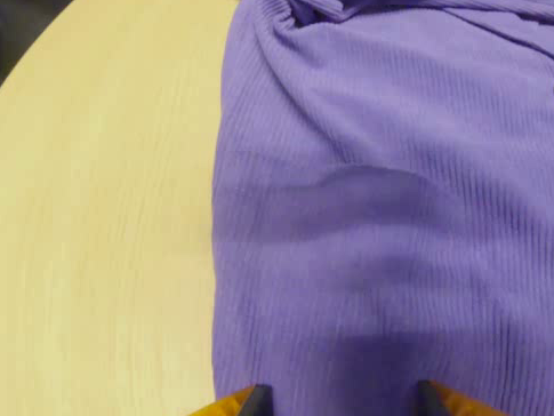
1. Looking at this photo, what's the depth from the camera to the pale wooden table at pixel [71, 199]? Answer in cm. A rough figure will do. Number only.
22
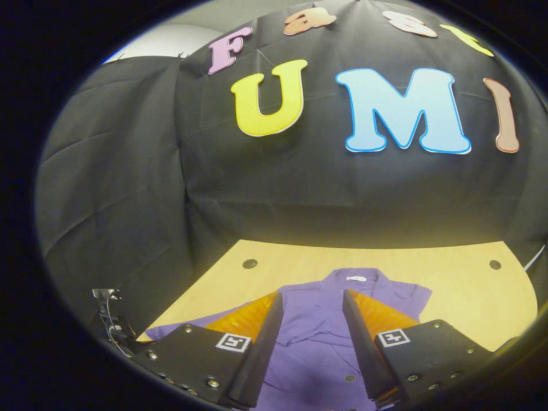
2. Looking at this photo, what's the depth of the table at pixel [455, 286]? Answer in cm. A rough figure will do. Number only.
25
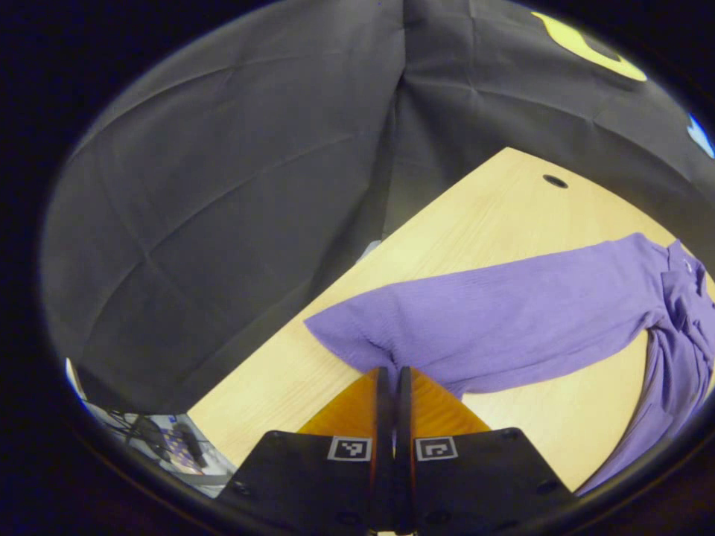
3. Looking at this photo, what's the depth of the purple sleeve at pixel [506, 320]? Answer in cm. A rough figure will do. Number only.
16
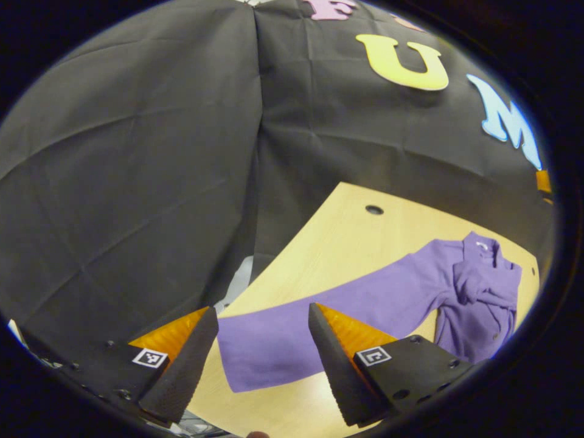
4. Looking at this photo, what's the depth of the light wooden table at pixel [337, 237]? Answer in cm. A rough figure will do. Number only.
43
